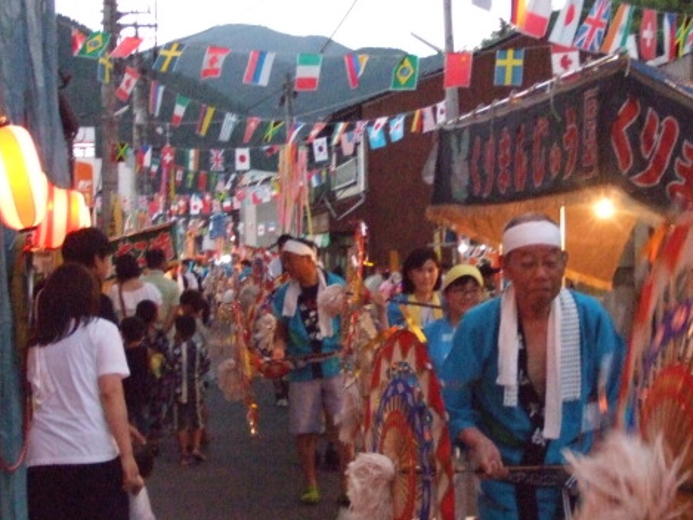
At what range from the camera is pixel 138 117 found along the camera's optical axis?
34.7 meters

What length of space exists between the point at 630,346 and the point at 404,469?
1.99 meters

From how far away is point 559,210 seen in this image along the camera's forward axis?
7.36 meters

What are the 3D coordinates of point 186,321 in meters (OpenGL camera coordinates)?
(-1.63, -0.63, -11.92)

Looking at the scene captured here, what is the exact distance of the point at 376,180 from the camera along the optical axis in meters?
35.8

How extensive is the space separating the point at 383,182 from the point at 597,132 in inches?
1150

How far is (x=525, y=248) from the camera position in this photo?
4102 millimetres

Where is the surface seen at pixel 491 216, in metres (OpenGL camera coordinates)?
(1.02, 0.31, -8.21)

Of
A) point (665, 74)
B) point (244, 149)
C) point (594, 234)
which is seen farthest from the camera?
point (244, 149)

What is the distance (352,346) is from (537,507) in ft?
14.8

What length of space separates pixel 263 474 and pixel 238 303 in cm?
472

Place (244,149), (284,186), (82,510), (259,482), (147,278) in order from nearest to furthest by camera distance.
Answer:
(82,510)
(259,482)
(147,278)
(284,186)
(244,149)

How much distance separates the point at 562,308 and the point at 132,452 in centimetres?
212

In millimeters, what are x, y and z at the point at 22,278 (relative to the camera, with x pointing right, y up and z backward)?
(-2115, -121, -7626)

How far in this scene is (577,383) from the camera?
4.02 metres

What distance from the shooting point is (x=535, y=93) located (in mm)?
7329

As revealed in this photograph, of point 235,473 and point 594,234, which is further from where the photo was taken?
point 235,473

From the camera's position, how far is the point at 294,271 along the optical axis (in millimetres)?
9121

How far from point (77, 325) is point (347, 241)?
33654 millimetres

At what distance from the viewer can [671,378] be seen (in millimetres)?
2827

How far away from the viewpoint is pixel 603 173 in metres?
6.19

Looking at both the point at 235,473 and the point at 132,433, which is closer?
the point at 132,433

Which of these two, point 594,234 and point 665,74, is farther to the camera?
point 594,234
